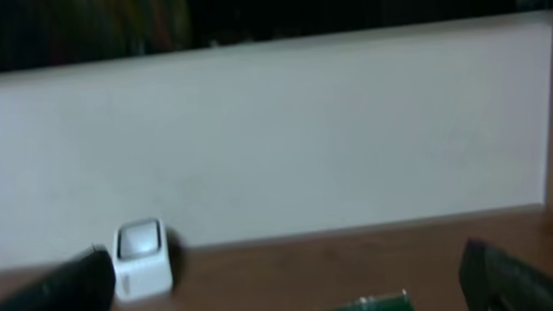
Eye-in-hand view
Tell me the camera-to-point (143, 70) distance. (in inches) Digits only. 23.4
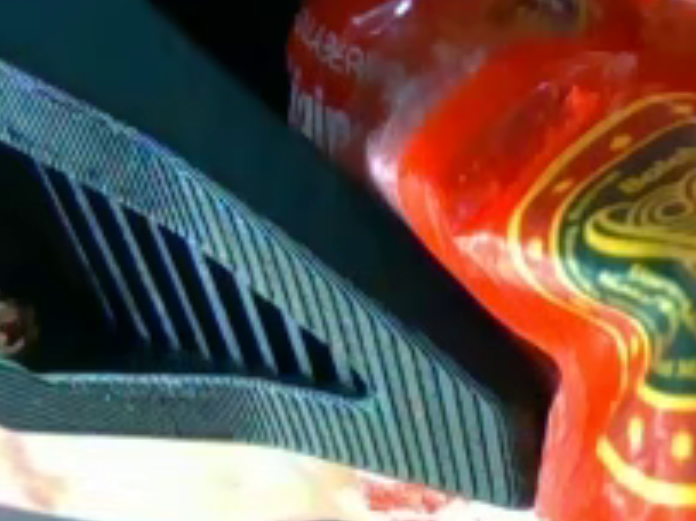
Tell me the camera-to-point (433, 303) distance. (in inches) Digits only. 3.6
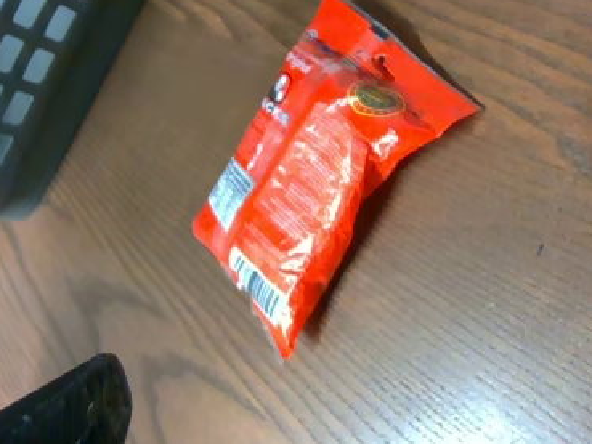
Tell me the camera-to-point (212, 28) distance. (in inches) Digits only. 15.1
